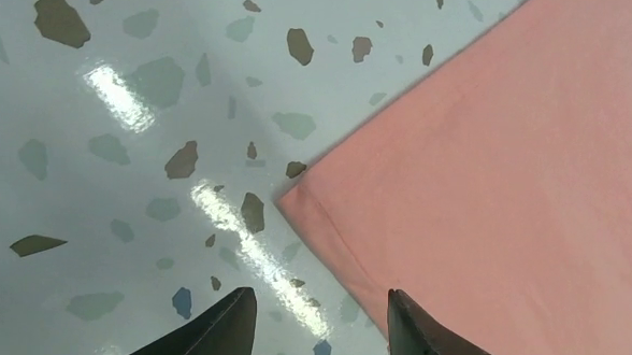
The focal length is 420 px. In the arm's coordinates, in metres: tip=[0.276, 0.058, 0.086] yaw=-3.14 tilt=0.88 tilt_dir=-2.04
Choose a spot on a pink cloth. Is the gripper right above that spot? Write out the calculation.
Pink cloth: pixel (510, 195)
Spot straight below the gripper: (250, 262)
Gap right in the picture ≈ 0.203 m
Gap up in the picture ≈ 0.036 m
Picture right, in the arm's axes = (cos(yaw), sin(yaw)) = (cos(-3.14), sin(-3.14)) = (-1.000, -0.002)
Picture up, in the arm's axes = (-sin(yaw), cos(yaw)) = (0.002, -1.000)
Move = gap right · picture right + gap up · picture up = 0.203 · (-1.000, -0.002) + 0.036 · (0.002, -1.000) = (-0.203, -0.036) m
Goal = tip + move = (0.276, 0.058) + (-0.203, -0.036) = (0.073, 0.022) m
Distance to move = √((-0.203)² + (-0.036)²) = 0.206 m
Lined up (within 0.02 m)? 0.206 ≥ 0.02, so no
